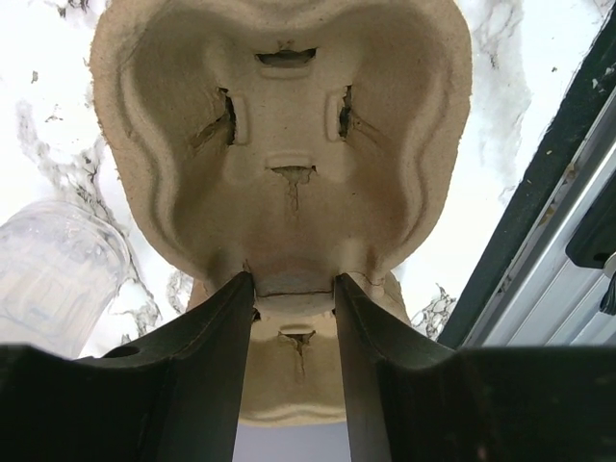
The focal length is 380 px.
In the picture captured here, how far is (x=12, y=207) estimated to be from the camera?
0.670 feet

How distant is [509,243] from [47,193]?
277 millimetres

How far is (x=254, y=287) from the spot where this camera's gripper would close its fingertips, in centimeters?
1.6

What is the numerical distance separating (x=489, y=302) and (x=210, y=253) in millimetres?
221

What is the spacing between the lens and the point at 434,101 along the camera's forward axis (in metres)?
0.106

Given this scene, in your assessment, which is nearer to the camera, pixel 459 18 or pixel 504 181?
pixel 459 18

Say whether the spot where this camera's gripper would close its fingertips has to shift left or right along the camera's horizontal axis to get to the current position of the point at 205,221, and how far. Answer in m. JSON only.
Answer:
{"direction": "left", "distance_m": 0.034}

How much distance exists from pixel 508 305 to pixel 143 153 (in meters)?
0.253

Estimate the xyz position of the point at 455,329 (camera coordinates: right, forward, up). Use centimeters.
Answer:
(11.5, 29.6, -7.4)

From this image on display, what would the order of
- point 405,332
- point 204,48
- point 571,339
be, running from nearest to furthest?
1. point 405,332
2. point 204,48
3. point 571,339

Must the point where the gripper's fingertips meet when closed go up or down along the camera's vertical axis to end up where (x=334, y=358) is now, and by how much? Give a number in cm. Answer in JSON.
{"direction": "down", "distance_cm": 5.4}

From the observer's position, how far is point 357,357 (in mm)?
83

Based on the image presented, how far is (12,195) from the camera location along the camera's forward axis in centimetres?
20.0

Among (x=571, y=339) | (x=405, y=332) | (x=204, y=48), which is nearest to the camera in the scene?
(x=405, y=332)

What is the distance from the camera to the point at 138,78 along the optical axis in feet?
0.336

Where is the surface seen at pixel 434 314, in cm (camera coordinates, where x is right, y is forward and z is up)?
(8.7, 26.2, -5.5)

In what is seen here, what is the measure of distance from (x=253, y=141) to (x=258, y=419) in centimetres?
14.1

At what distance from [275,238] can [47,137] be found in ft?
0.414

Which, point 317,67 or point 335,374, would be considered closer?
point 317,67

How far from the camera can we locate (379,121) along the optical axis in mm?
130

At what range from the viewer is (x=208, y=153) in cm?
13.9

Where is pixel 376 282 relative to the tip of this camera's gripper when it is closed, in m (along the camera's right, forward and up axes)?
(0.033, 0.001, 0.000)

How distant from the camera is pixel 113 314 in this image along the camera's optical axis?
258 millimetres

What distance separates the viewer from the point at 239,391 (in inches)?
4.49

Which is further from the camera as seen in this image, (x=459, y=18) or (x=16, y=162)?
(x=16, y=162)

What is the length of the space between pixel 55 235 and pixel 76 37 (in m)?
0.095

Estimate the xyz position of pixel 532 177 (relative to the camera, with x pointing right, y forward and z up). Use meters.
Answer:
(0.128, 0.215, 0.033)
